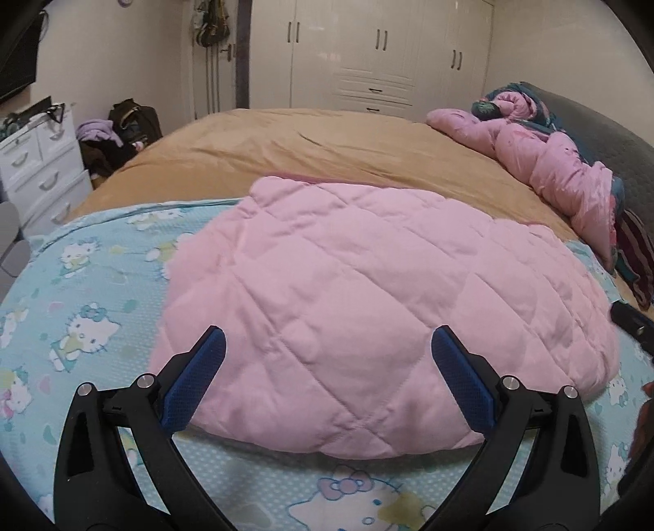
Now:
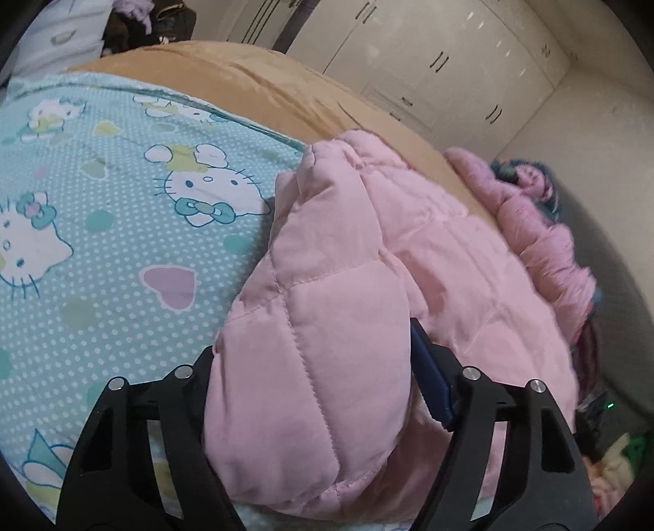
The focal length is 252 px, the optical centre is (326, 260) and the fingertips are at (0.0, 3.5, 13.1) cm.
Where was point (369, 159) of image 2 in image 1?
[263, 202]
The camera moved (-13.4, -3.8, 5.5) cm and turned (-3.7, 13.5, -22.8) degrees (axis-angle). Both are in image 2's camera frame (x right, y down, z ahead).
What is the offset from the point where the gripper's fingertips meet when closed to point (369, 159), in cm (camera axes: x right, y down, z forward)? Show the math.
Same point in image 1: (263, 202)
Lens distortion: small
Without the rotation = (263, 202) rotated by (3.7, -13.5, 22.8) degrees = (229, 145)
Disparity in x = 229 - 369 = -140 px
Pixels from centre = 229 - 326 = -97 px
Depth = (focal length × move right - pixels from centre × move ahead) / disparity = (252 × (-13.4) - (-97) × 5.5) / (-140) = (-3376.8 - (-533.5)) / (-140) = -2843.3 / (-140) = 20.3 cm
Right of the camera ≈ 3.7 cm
Down from the camera ≈ -8.8 cm
From the fingertips = (right, down, depth) - fingertips = (3.7, -8.8, 20.3) - (0.0, 3.5, 13.1) = (3.7, -12.3, 7.2) cm
Is that point where the fingertips would close? no
